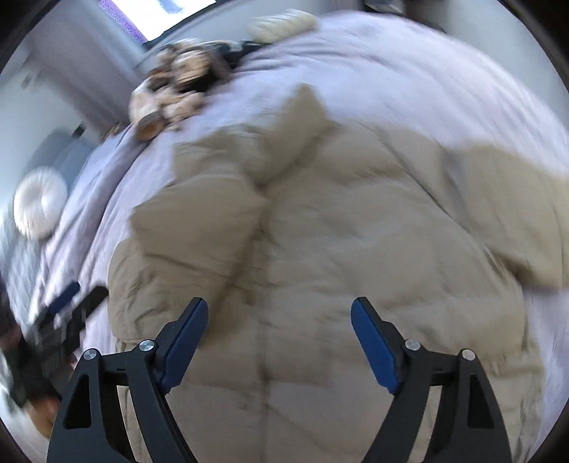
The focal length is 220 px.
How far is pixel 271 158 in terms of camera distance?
235mm

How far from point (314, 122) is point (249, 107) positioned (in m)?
0.258

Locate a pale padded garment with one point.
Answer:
[280,21]

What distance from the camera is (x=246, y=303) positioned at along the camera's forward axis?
0.206 meters

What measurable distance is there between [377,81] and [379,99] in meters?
0.078

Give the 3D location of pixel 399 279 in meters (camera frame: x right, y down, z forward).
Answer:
(0.094, 0.026, 0.152)

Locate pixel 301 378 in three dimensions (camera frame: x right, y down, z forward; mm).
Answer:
(18, 105, 152)

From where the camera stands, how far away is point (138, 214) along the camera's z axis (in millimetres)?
189

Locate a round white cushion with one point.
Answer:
(38, 203)

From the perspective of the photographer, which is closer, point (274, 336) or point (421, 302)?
point (421, 302)

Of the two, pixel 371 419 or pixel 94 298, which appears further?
pixel 94 298

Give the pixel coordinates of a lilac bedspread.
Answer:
(408,71)

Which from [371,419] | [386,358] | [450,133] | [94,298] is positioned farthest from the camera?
[450,133]

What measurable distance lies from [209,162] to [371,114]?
0.241m

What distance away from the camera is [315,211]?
0.217 metres

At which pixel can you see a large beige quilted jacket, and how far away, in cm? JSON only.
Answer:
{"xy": [338, 256], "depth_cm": 18.7}

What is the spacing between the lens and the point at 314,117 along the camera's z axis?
222 millimetres

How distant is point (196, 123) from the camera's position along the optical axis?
477 mm

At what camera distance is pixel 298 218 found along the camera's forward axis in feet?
0.736

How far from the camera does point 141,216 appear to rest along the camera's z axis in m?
0.189

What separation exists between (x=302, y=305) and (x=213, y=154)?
0.218 m
